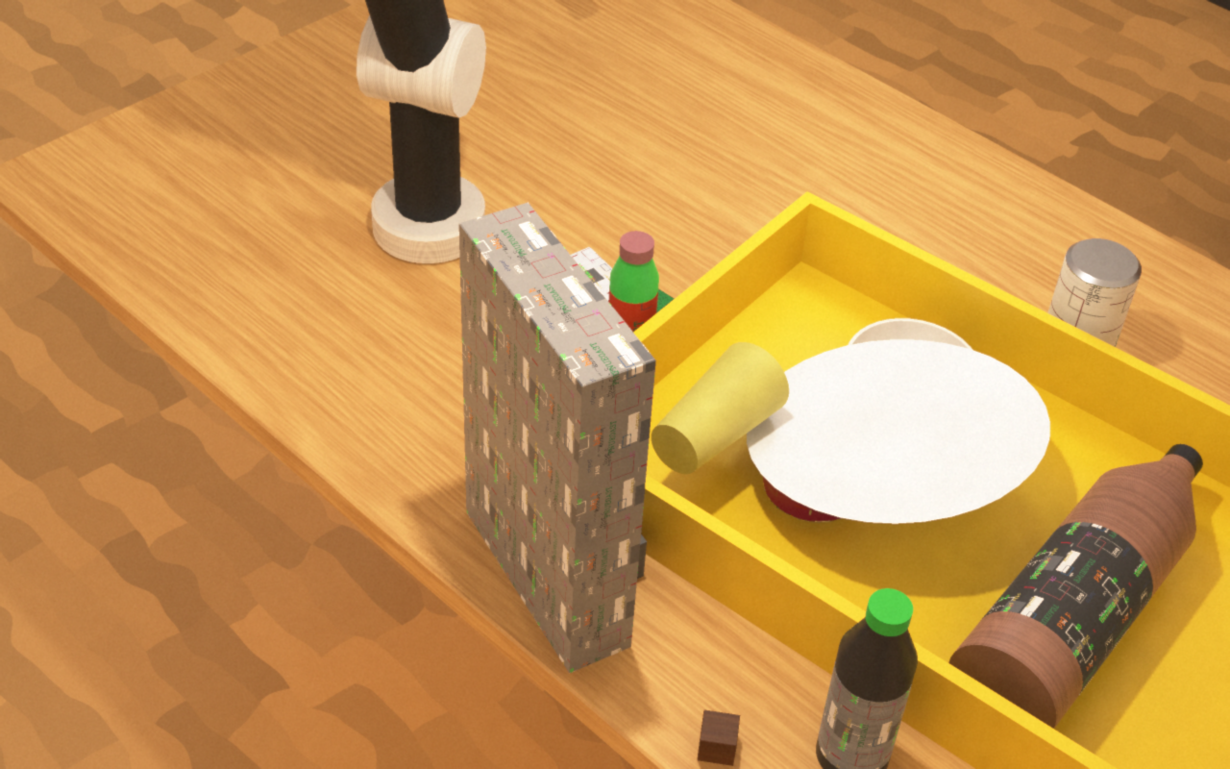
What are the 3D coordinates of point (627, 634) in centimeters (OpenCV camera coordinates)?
(1.0, 19.1, 126.6)

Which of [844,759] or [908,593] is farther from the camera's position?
[908,593]

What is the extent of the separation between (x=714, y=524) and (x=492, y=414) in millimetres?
194

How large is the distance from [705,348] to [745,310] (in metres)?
0.07

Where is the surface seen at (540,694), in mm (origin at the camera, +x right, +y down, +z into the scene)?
(-90, 373, 1999)

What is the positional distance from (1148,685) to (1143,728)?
4.1 centimetres

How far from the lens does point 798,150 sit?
5.744ft

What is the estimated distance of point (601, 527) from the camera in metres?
1.16

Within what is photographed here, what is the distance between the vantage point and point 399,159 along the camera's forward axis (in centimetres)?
154.1

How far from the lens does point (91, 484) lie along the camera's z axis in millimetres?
2205

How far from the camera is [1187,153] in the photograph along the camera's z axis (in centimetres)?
285.6

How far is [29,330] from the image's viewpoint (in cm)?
241.1

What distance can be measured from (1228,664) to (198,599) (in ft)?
4.18

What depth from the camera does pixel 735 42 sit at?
1893mm

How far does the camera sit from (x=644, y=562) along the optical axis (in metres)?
1.32

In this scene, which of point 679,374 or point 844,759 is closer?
point 844,759

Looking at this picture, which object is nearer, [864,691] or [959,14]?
[864,691]
